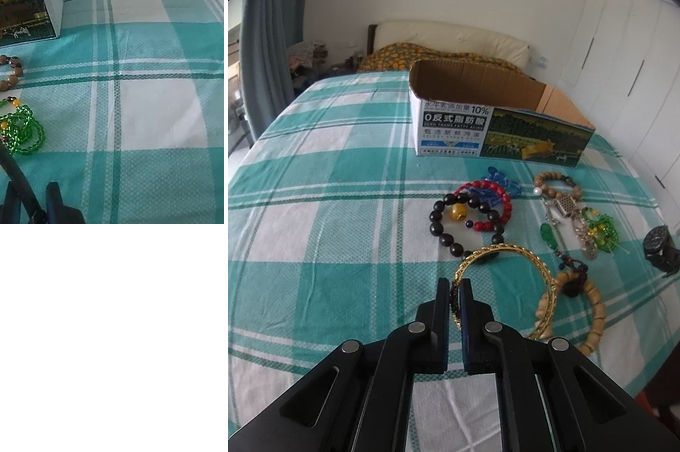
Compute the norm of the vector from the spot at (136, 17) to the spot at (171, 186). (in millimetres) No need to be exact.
approx. 217 millimeters
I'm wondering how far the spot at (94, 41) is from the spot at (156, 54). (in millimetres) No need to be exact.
approx. 73 millimeters
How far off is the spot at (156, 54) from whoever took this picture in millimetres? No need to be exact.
approx. 248 millimeters
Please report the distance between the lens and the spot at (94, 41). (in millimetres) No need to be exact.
approx. 266 millimeters
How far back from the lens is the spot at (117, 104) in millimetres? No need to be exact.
approx. 212 millimeters
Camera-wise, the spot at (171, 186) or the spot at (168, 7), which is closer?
the spot at (171, 186)
